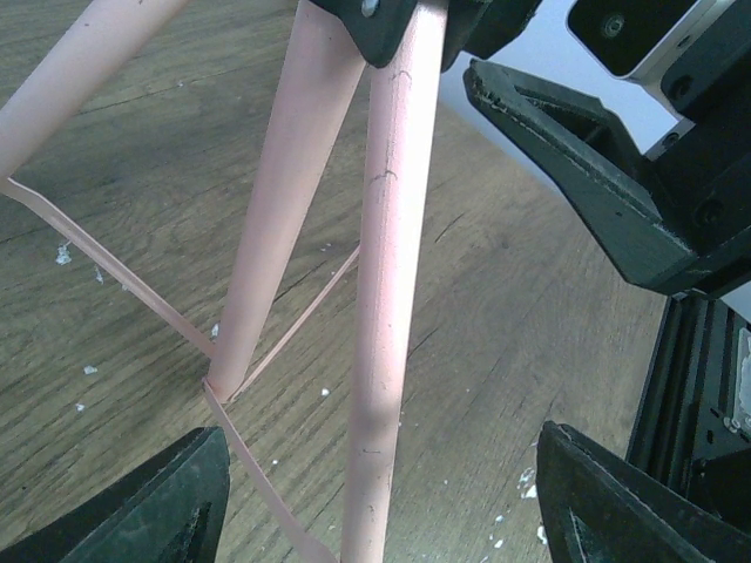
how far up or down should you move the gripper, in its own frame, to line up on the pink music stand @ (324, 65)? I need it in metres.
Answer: Up 0.074 meters.
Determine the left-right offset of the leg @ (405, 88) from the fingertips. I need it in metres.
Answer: Right 0.005 meters.
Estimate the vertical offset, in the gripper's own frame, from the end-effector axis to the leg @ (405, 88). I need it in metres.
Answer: Up 0.069 meters.
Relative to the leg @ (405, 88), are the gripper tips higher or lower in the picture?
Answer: Lower.
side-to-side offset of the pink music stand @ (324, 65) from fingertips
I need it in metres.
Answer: Left 0.016 meters.
